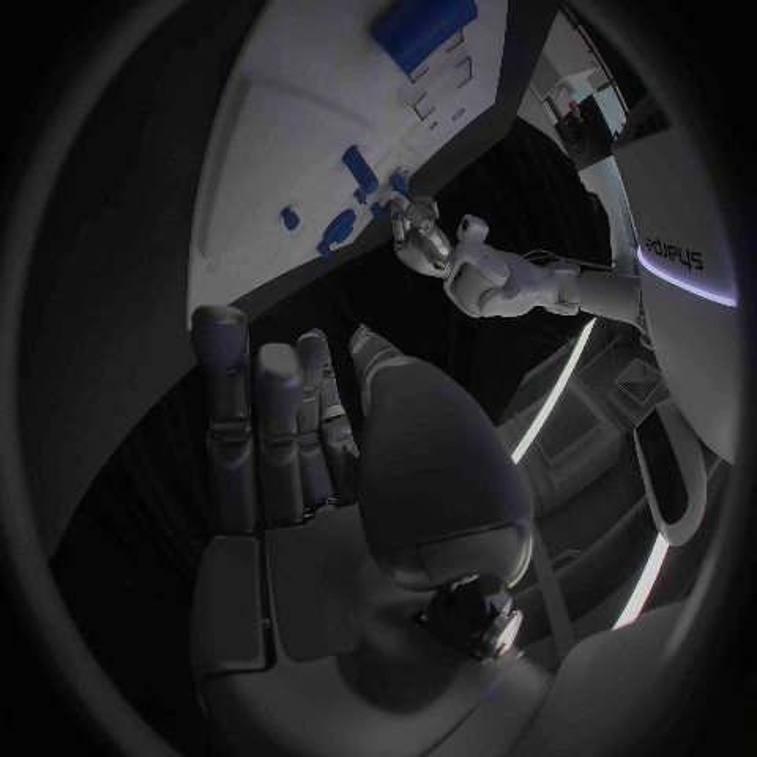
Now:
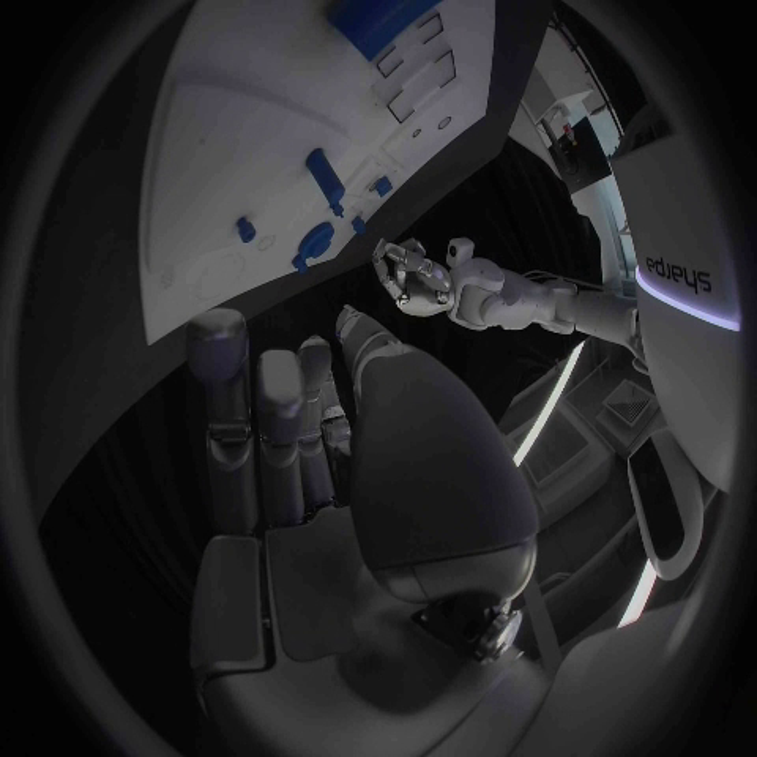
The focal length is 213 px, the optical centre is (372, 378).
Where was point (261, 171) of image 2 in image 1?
[306, 166]
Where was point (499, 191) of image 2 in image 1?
[507, 170]
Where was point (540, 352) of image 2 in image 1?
[550, 329]
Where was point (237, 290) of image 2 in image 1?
[269, 276]
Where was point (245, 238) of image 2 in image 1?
[290, 226]
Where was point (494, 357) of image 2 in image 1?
[506, 334]
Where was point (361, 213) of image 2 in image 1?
[380, 199]
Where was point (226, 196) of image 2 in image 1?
[276, 188]
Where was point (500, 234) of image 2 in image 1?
[510, 212]
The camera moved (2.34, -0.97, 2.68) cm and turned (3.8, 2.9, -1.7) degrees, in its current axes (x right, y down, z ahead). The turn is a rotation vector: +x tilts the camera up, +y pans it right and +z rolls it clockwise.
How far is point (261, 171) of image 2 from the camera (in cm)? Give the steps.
Same point in image 1: (306, 166)
Lens distortion: too large to triangulate
Depth by eye ≈ 10.8 cm
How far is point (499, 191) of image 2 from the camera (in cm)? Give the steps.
Same point in image 1: (507, 170)
Lens distortion: too large to triangulate
Depth by eye ≈ 91.2 cm
